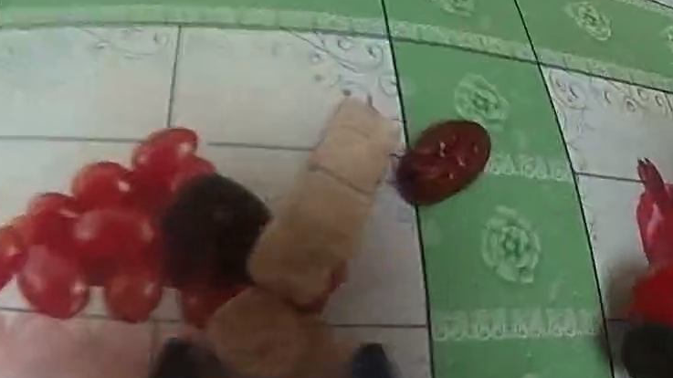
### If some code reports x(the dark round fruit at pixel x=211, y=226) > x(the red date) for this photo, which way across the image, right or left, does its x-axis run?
left

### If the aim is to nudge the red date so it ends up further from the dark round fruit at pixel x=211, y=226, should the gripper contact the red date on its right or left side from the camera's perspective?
left

